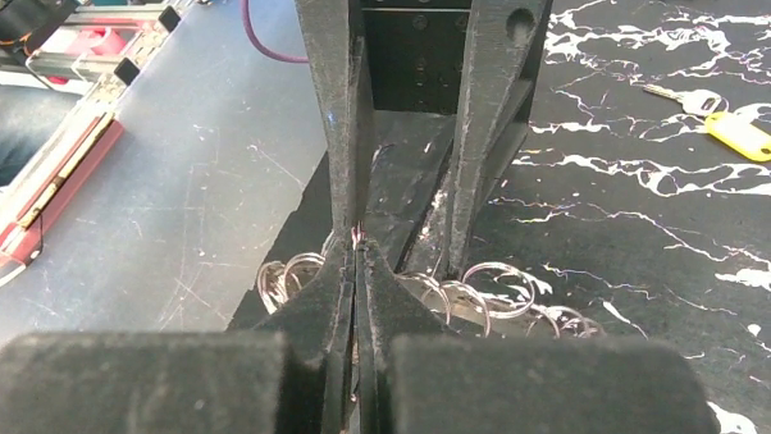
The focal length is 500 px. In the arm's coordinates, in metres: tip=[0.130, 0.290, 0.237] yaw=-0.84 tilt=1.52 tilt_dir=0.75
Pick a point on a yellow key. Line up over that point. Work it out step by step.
Yellow key: at (726, 127)
Going straight down, the gripper lands at: (478, 416)
Gap right in the picture ≈ 0.203 m
Gap up in the picture ≈ 0.173 m
Picture right, in the arm's axes = (cos(yaw), sin(yaw)) = (cos(-0.84), sin(-0.84)) = (0.667, -0.745)
Picture up, in the arm's axes = (-sin(yaw), cos(yaw)) = (0.745, 0.667)
Move = gap right * picture right + gap up * picture up = 0.203 * (0.667, -0.745) + 0.173 * (0.745, 0.667) = (0.264, -0.036) m
Goal = tip + move = (0.130, 0.290) + (0.264, -0.036) = (0.394, 0.254) m
Distance to move = sqrt(0.264^2 + (-0.036)^2) = 0.266 m
Already lined up (within 0.02 m)? 0.266 >= 0.02, so no
